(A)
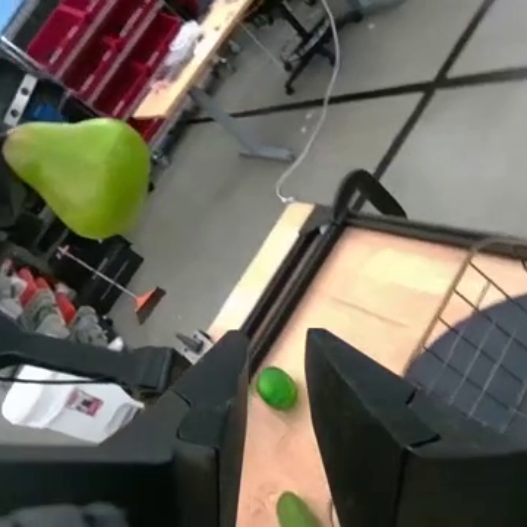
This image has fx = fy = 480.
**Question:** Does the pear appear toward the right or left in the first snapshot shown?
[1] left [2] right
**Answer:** [1]

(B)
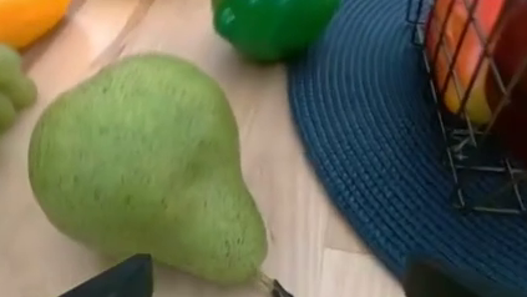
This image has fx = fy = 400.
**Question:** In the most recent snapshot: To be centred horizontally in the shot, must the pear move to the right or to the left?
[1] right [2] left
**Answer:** [1]

